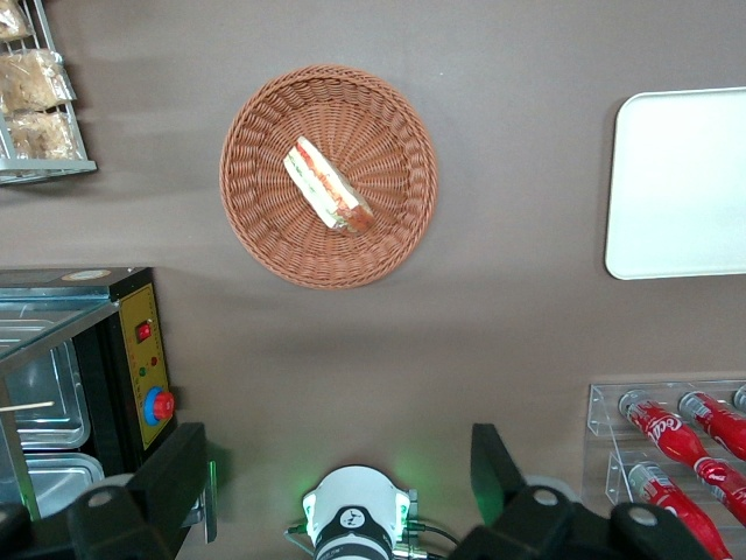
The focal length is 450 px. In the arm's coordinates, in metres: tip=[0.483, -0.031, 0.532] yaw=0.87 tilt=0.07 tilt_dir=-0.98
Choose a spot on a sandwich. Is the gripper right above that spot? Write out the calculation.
Sandwich: at (329, 186)
Where the gripper would land: (372, 238)
Gap right in the picture ≈ -0.051 m
Gap up in the picture ≈ 0.079 m
Picture right, in the arm's axes = (cos(yaw), sin(yaw)) = (cos(0.87), sin(0.87)) = (0.645, 0.764)
Picture up, in the arm's axes = (-sin(yaw), cos(yaw)) = (-0.764, 0.645)
Move = gap right × picture right + gap up × picture up = -0.051 × (0.645, 0.764) + 0.079 × (-0.764, 0.645) = (-0.093, 0.012) m
New position = tip + move = (0.483, -0.031) + (-0.093, 0.012) = (0.390, -0.019) m
Length of the move = √((-0.093)² + 0.012²) = 0.094 m
Lined up (within 0.02 m)? 0.094 ≥ 0.02, so no
